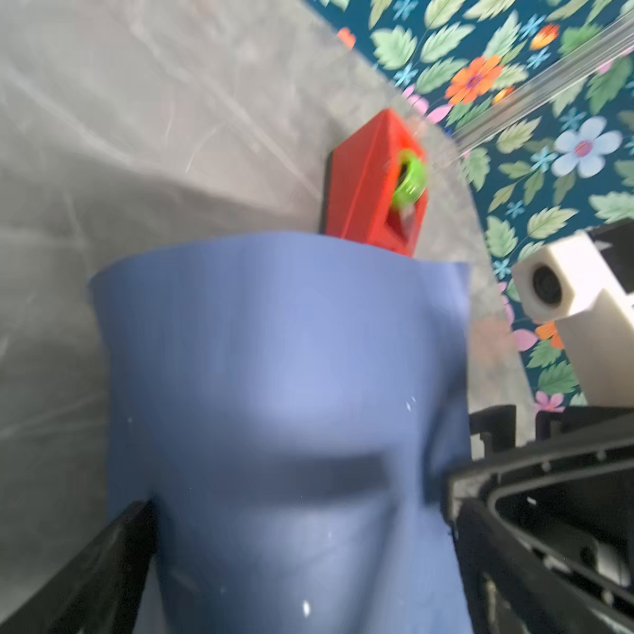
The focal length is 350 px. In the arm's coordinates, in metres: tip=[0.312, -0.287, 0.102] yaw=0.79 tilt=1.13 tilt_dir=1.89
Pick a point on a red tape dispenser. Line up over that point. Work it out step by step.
Red tape dispenser: at (370, 180)
Spot straight below the gripper: (158, 521)
Error right in the image ≈ 0.096 m
Error up in the image ≈ 0.213 m
Image right, in the arm's axes = (cos(yaw), sin(yaw)) = (cos(0.79), sin(0.79)) = (0.704, 0.710)
Image up, in the arm's axes = (-sin(yaw), cos(yaw)) = (-0.710, 0.704)
Move = error right · image right + error up · image up = 0.096 · (0.704, 0.710) + 0.213 · (-0.710, 0.704) = (-0.084, 0.218) m
New position = tip + move = (0.312, -0.287) + (-0.084, 0.218) = (0.228, -0.069) m
Distance to move = √((-0.084)² + 0.218²) = 0.234 m
Lined up before the move (within 0.02 m)? 0.234 ≥ 0.02, so no
